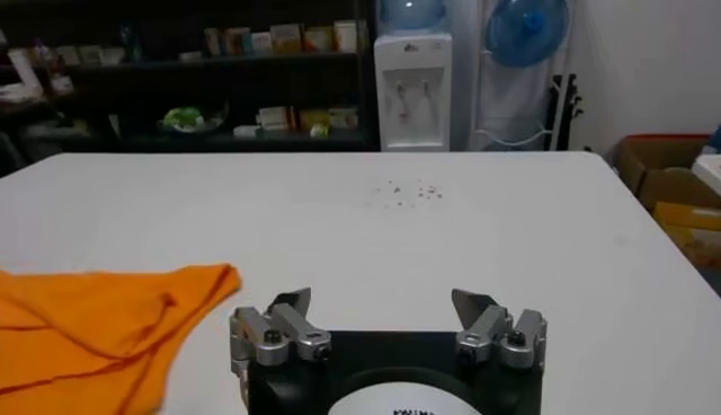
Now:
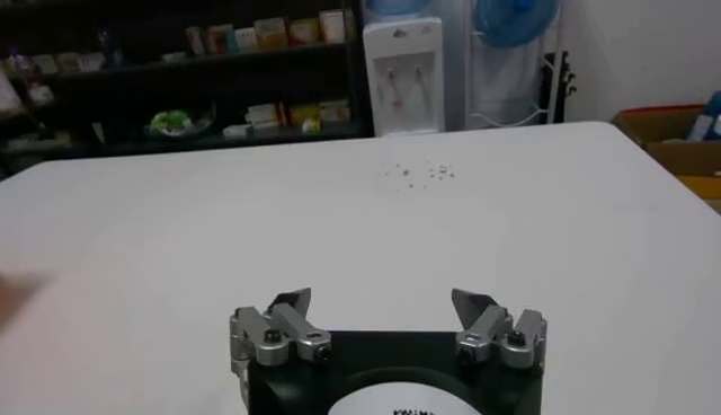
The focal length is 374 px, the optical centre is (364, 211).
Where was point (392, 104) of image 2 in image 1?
[399, 115]
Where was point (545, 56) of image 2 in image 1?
[553, 78]
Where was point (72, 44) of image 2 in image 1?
[95, 38]
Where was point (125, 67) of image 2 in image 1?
[144, 63]
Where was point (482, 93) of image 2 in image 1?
[489, 109]
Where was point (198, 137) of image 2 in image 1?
[209, 134]
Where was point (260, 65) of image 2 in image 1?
[274, 69]
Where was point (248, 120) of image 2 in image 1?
[258, 121]
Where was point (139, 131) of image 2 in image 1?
[152, 125]
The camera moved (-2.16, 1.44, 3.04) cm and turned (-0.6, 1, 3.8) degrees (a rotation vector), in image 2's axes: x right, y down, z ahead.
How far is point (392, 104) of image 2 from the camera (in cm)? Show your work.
In image 1: (399, 115)
Lens distortion: small
Corrected for the turn = (399, 115) rotated by (0.6, -1, -3.8) degrees = (386, 109)
Shift in x = 386 - 392 = -6 px, too small to triangulate
Estimated depth ≈ 152.2 cm
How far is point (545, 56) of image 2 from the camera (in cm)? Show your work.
In image 1: (553, 78)
Lens distortion: small
Corrected for the turn = (553, 78) rotated by (0.6, -1, -3.8) degrees = (536, 63)
Shift in x = 536 - 545 = -9 px, too small to triangulate
Estimated depth ≈ 158.7 cm
